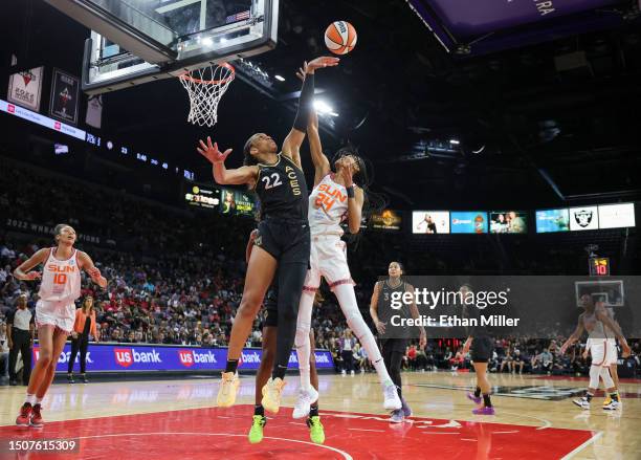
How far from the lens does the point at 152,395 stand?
380 inches

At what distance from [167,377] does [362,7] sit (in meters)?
11.2

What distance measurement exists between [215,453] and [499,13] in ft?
14.8

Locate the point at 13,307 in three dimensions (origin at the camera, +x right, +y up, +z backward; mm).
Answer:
(-7400, -1866, -13141)

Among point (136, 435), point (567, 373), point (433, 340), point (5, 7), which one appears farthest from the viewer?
point (433, 340)

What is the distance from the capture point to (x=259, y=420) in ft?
13.5

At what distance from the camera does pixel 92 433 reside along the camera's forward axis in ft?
16.4

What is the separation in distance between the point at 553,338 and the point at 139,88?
21073 mm

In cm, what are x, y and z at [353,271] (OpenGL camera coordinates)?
(208, -265, -3447)

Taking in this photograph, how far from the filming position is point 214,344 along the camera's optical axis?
57.0ft

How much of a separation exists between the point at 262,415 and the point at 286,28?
12267 millimetres

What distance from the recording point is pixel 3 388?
10406 mm

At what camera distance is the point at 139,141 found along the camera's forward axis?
90.3ft

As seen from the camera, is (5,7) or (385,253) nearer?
(5,7)

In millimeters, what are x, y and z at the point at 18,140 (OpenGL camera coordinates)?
(-13043, 3843, -23562)

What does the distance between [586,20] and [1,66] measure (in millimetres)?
20268

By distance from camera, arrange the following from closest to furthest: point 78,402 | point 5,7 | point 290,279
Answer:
point 290,279 < point 78,402 < point 5,7

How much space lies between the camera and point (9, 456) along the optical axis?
379 cm

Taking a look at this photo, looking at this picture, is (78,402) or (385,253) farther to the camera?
(385,253)

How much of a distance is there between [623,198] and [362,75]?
23344 mm

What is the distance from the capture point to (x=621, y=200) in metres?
33.0

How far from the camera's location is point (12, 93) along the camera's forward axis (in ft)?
64.3

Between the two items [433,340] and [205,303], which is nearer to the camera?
[205,303]
